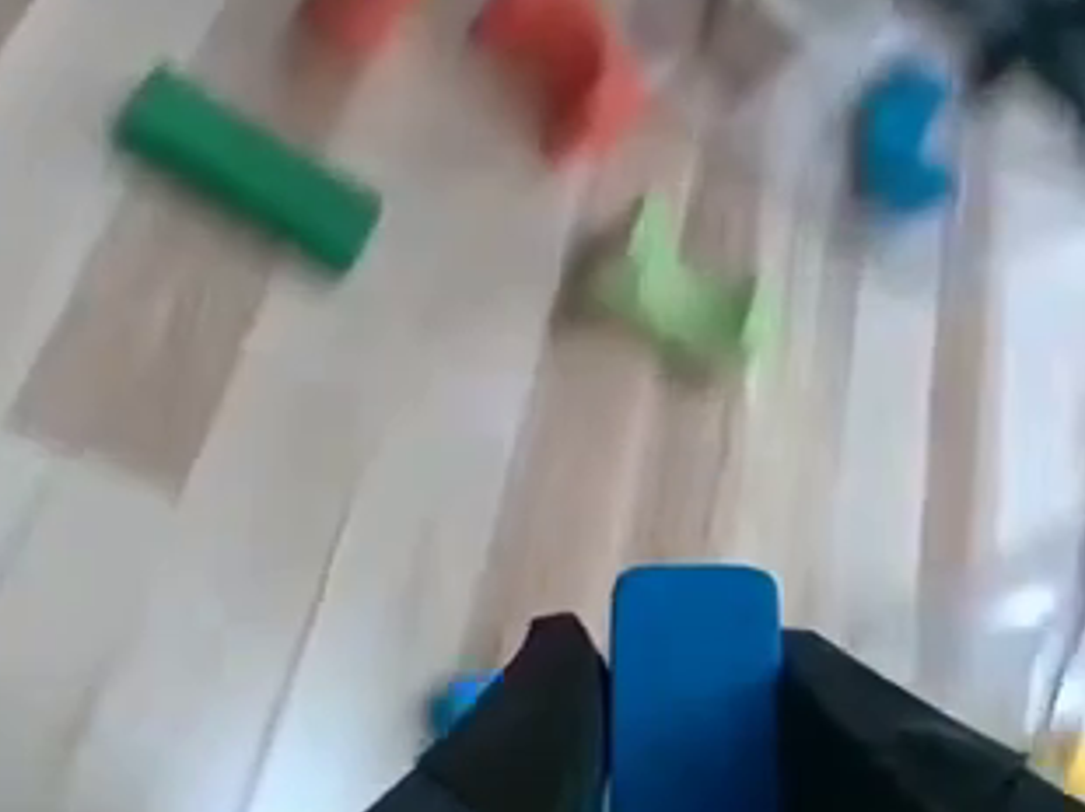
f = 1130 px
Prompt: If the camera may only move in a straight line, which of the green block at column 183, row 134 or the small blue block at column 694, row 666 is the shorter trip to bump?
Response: the small blue block

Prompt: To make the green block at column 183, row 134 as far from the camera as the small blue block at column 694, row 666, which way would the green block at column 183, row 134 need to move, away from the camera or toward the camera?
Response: toward the camera

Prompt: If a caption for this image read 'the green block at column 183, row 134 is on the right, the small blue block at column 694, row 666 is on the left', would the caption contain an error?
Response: yes

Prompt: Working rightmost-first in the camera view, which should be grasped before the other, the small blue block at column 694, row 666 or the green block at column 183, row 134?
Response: the small blue block

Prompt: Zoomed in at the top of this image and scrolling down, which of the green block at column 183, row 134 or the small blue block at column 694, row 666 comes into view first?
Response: the green block

